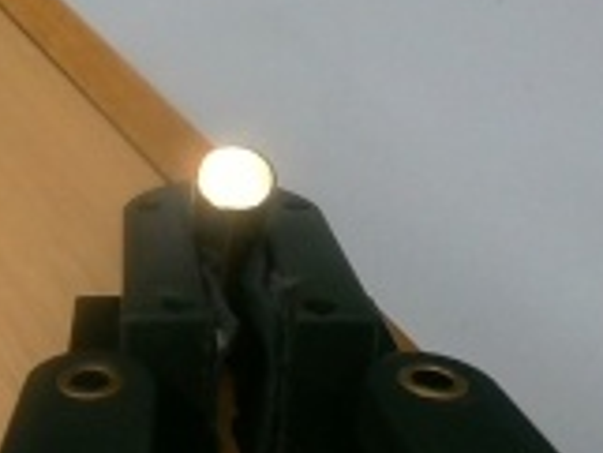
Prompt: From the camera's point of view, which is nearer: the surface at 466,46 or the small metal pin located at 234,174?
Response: That would be the small metal pin located at 234,174.

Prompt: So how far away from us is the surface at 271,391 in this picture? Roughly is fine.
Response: The camera is 0.08 m from the surface at 271,391.

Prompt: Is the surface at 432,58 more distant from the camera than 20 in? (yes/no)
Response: No

